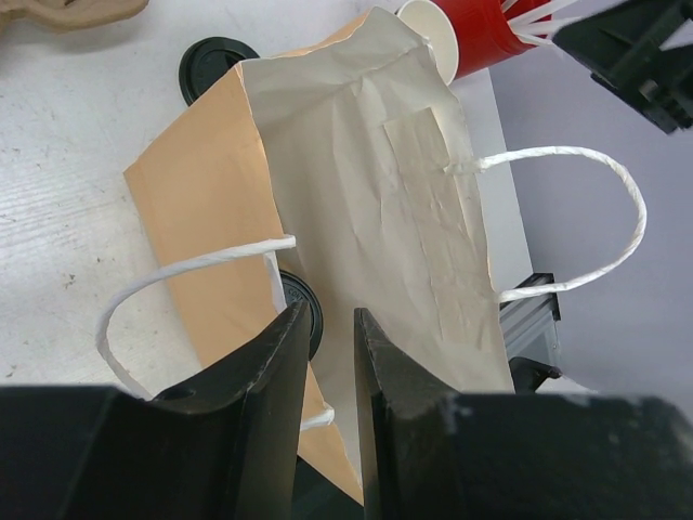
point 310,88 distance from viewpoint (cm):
25.8
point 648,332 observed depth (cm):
66.6
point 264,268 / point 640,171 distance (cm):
62.5
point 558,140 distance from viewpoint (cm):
66.4
